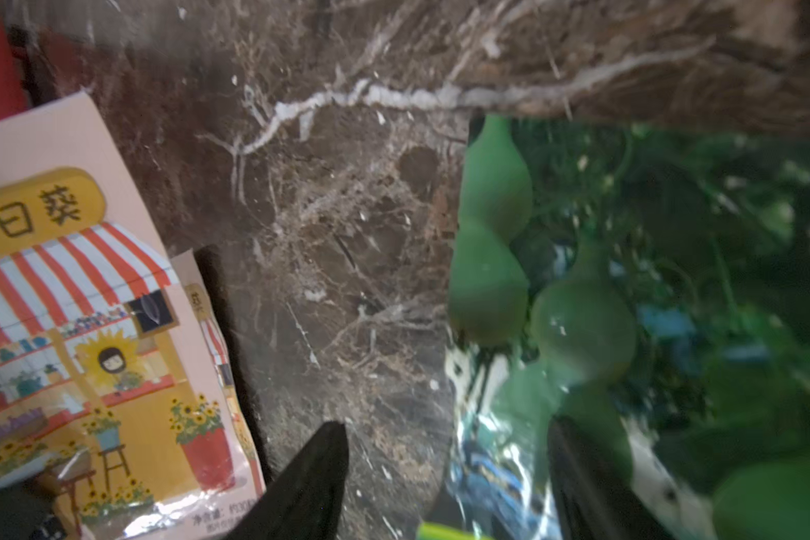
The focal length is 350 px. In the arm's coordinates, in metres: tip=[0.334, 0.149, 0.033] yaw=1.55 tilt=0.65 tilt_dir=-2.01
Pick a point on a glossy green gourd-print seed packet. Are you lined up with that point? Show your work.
Glossy green gourd-print seed packet: at (705, 301)
Where the gripper would land if it went straight down: (478, 405)
Gap right in the picture ≈ 0.052 m
Gap up in the picture ≈ 0.043 m
Picture right, in the arm's axes = (cos(yaw), sin(yaw)) = (cos(1.55), sin(1.55)) = (0.021, 1.000)
Picture up, in the arm's axes = (-sin(yaw), cos(yaw)) = (-1.000, 0.021)
Move = gap right × picture right + gap up × picture up = 0.052 × (0.021, 1.000) + 0.043 × (-1.000, 0.021) = (-0.042, 0.053) m
Goal = tip + move = (0.334, 0.149) + (-0.042, 0.053) = (0.292, 0.202) m
Length of the move = √((-0.042)² + 0.053²) = 0.068 m
Lined up (within 0.02 m)? 0.068 ≥ 0.02, so no
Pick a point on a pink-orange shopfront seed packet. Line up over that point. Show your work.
Pink-orange shopfront seed packet: at (96, 393)
Where the gripper would land if it went straight down: (478, 405)
Gap right in the picture ≈ -0.147 m
Gap up in the picture ≈ -0.021 m (measured parallel to the ground, though from here the point appears above the landing spot)
Picture right, in the arm's axes = (cos(yaw), sin(yaw)) = (cos(1.55), sin(1.55)) = (0.021, 1.000)
Picture up, in the arm's axes = (-sin(yaw), cos(yaw)) = (-1.000, 0.021)
Move = gap right × picture right + gap up × picture up = -0.147 × (0.021, 1.000) + (-0.021) × (-1.000, 0.021) = (0.018, -0.147) m
Goal = tip + move = (0.334, 0.149) + (0.018, -0.147) = (0.352, 0.002) m
Length of the move = √(0.018² + (-0.147)²) = 0.148 m
Lined up to begin with (within 0.02 m)? 0.148 ≥ 0.02, so no
